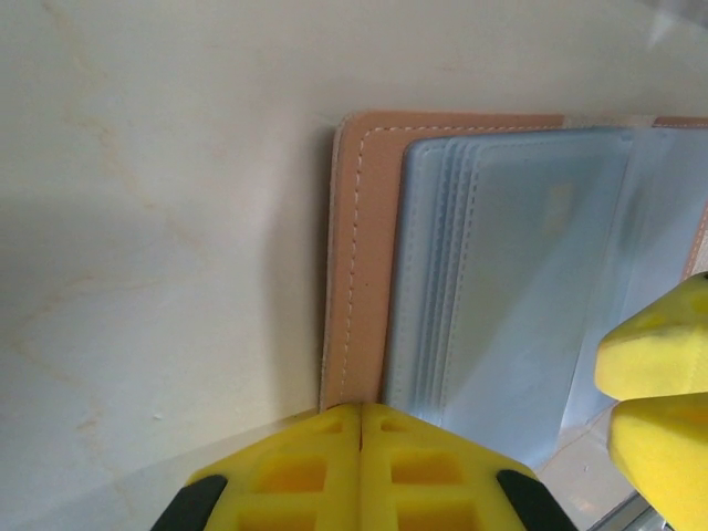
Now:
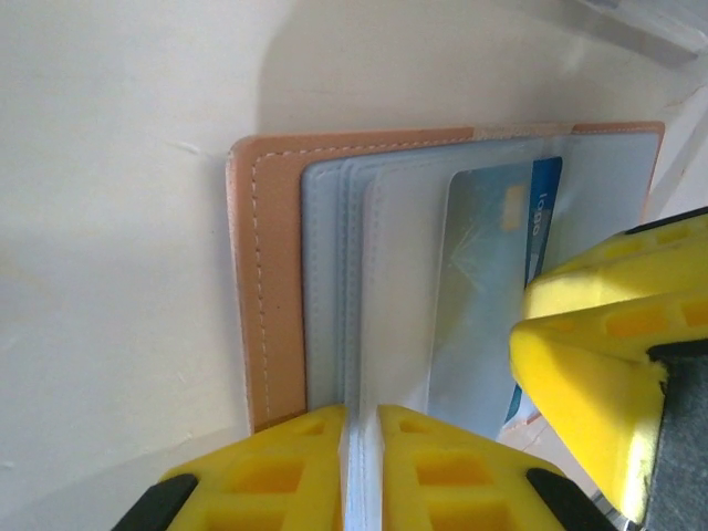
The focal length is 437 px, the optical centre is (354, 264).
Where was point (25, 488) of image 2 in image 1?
[167, 438]
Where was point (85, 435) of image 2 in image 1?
[217, 392]
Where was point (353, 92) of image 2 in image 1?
[468, 69]
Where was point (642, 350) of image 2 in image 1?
out of view
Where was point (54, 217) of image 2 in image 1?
[212, 181]
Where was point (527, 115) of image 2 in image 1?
[615, 97]
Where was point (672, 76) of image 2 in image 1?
out of view
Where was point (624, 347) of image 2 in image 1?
out of view
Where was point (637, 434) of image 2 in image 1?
out of view
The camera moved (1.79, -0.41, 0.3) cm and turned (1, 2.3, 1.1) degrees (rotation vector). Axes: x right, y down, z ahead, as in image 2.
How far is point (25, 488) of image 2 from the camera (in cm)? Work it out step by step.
In image 1: (167, 438)
Lens distortion: small
Without the rotation = (167, 438) rotated by (-1, -2.3, -1.1) degrees = (148, 454)
Parallax in x = 148 - 25 = 123 px
Pixels from centre = 148 - 354 = -206 px
Depth = (focal length * move right - pixels from centre * move ahead) / parallax = (437 * 1.79 - (-206) * 0.3) / 123 = (782.23 - (-61.8)) / 123 = 844.03 / 123 = 6.9 cm
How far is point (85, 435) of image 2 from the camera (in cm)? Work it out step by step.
In image 1: (217, 392)
Lens distortion: small
Without the rotation = (217, 392) rotated by (-1, -2.3, -1.1) degrees = (199, 405)
Parallax in x = 199 - 85 = 114 px
Pixels from centre = 199 - 354 = -155 px
Depth = (focal length * move right - pixels from centre * move ahead) / parallax = (437 * 1.79 - (-155) * 0.3) / 114 = (782.23 - (-46.5)) / 114 = 828.73 / 114 = 7.3 cm
